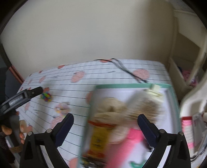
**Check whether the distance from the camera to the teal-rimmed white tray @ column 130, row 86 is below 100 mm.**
No

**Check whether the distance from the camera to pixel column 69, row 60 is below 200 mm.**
No

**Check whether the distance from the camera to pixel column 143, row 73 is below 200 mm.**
No

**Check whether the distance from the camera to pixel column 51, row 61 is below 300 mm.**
No

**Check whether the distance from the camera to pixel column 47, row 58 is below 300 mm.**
No

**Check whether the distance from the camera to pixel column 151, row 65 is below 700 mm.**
Yes

